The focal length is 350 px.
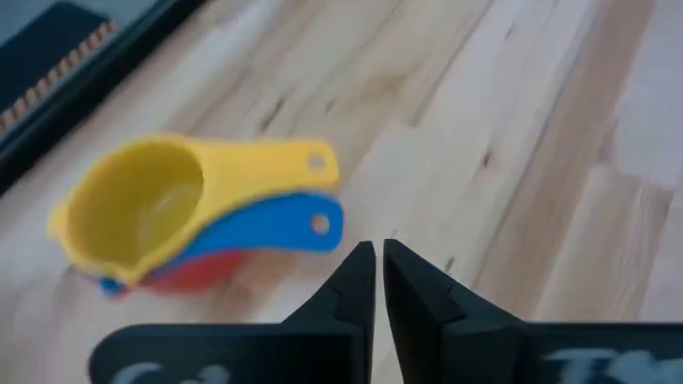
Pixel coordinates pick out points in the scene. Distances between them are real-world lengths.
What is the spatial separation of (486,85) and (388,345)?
0.19m

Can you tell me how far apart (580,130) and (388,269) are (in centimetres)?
20.9

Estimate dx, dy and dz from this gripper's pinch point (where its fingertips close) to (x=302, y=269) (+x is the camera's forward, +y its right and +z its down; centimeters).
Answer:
(10.3, -3.6, 2.6)

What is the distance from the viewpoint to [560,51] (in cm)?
25.8

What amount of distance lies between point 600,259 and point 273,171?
18.9 centimetres

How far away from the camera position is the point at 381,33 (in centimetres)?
29.0

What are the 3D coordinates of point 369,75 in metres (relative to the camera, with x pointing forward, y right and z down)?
(0.272, 0.020, -0.095)

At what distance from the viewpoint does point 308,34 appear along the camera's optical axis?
300mm

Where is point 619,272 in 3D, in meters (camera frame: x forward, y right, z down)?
(0.190, 0.153, 0.043)

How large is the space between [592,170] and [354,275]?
209mm

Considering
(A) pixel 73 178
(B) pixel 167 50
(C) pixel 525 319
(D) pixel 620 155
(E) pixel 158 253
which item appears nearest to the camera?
(E) pixel 158 253

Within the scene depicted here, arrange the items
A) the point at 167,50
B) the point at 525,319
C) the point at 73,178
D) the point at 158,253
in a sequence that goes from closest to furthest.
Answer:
the point at 158,253, the point at 525,319, the point at 73,178, the point at 167,50

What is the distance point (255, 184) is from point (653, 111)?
0.856 ft

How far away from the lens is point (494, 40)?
271mm

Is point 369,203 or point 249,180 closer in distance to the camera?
point 249,180

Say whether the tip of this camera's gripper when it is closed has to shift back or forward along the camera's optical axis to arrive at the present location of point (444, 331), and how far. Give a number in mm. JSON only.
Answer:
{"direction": "back", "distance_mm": 52}

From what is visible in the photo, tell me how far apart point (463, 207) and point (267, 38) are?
22.3cm

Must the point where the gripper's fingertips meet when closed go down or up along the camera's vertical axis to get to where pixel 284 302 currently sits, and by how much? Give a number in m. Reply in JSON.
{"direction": "down", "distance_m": 0.045}

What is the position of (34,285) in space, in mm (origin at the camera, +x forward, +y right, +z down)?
(231, -209, 61)

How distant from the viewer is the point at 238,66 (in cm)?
29.5

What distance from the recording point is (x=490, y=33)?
27.4 cm

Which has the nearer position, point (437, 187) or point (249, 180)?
point (249, 180)

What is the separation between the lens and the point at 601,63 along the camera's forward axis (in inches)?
9.79

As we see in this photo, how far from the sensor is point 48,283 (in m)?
0.23

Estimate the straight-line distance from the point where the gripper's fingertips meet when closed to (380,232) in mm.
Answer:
109

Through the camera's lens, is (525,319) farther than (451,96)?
No

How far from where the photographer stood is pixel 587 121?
0.756 feet
